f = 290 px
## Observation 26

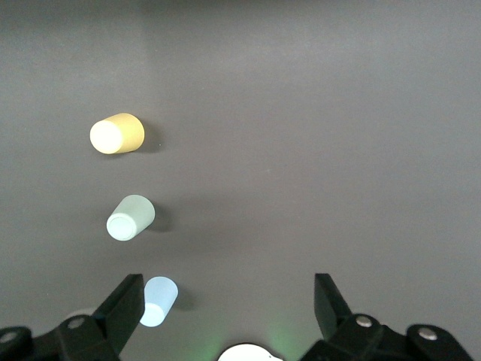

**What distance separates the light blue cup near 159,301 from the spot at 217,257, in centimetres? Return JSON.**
{"value_cm": 14.9}

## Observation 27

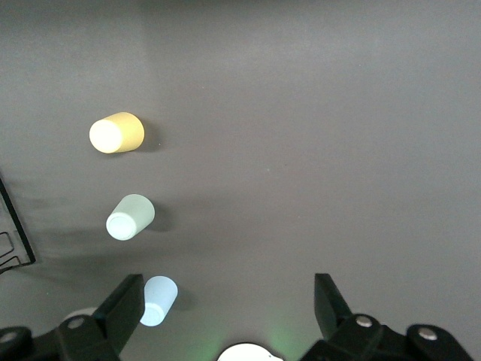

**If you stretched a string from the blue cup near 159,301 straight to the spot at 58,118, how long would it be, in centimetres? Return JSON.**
{"value_cm": 41.5}

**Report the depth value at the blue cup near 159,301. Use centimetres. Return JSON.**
{"value_cm": 59.0}

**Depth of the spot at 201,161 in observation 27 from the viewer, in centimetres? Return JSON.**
{"value_cm": 58.7}

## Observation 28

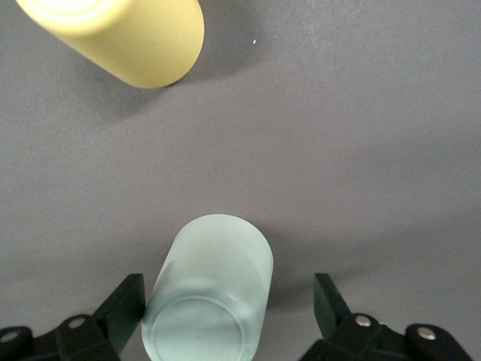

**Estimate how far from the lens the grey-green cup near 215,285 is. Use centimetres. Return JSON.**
{"value_cm": 12.5}

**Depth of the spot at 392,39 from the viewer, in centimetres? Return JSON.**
{"value_cm": 18.9}

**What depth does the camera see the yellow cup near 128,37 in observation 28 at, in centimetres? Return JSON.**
{"value_cm": 13.0}

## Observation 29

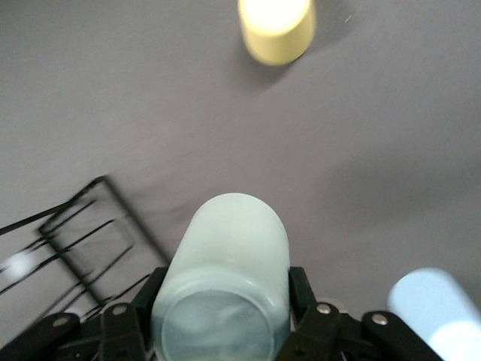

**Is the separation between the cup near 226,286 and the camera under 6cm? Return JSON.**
{"value": false}

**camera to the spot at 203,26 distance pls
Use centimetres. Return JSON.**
{"value_cm": 32.3}

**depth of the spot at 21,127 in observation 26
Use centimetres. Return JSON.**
{"value_cm": 56.9}

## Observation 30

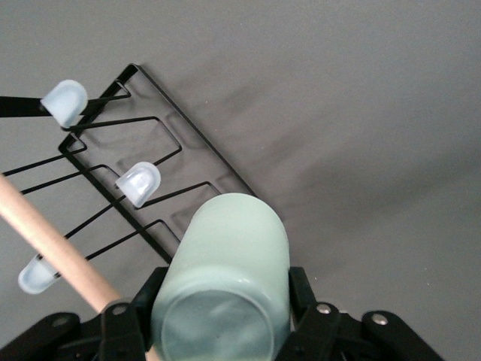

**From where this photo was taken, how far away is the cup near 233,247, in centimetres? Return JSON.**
{"value_cm": 12.4}

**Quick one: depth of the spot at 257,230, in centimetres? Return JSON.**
{"value_cm": 14.5}

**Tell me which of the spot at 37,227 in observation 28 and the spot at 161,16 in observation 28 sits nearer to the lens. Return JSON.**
{"value": "spot at 161,16 in observation 28"}

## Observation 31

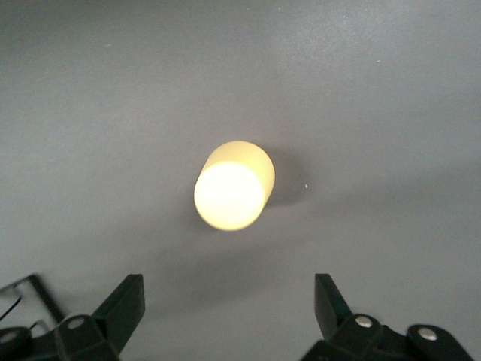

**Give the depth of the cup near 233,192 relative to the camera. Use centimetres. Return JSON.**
{"value_cm": 22.6}

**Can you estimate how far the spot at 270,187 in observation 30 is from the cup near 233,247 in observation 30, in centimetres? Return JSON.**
{"value_cm": 19.8}

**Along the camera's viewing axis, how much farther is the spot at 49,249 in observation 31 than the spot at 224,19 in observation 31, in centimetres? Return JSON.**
{"value_cm": 6.5}

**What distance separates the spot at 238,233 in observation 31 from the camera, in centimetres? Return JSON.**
{"value_cm": 32.8}

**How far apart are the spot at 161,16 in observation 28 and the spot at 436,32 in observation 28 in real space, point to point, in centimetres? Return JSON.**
{"value_cm": 17.3}

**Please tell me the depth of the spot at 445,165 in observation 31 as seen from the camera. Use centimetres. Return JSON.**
{"value_cm": 29.9}

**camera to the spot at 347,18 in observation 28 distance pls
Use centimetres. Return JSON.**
{"value_cm": 18.8}

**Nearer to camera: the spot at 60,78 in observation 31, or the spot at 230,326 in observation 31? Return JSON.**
{"value": "spot at 60,78 in observation 31"}

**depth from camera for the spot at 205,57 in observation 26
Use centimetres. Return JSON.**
{"value_cm": 53.7}

